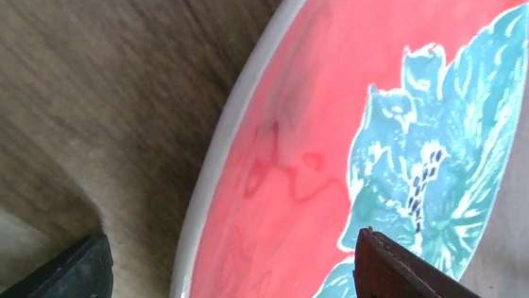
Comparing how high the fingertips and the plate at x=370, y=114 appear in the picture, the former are lower.
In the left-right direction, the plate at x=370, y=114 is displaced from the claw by 0.053 metres to the right.
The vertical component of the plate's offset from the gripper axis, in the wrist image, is 0.014 metres up.
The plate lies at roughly 0.141 metres from the camera.
